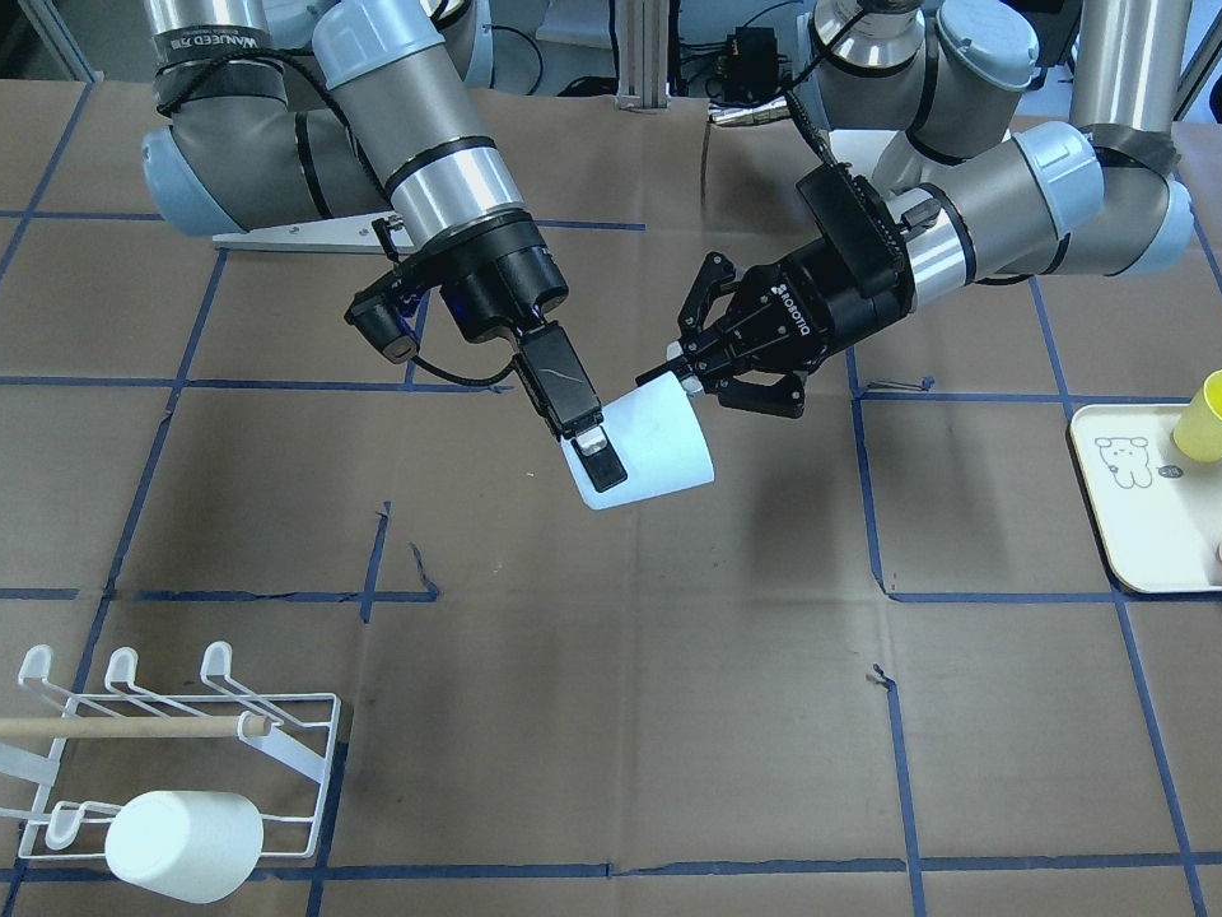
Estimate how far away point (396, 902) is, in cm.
71.4
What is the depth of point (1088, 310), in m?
1.058
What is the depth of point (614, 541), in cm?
87.9
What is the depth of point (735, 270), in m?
0.613
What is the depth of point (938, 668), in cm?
83.3
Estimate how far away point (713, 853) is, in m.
0.741
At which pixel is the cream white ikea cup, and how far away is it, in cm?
(190, 845), 58.9 cm
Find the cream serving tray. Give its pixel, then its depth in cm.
(1165, 515), 92.3 cm
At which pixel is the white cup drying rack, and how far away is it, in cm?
(116, 741), 76.7 cm
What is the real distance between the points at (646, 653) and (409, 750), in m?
0.222
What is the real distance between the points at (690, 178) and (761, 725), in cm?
69.2
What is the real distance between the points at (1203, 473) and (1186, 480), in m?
0.023
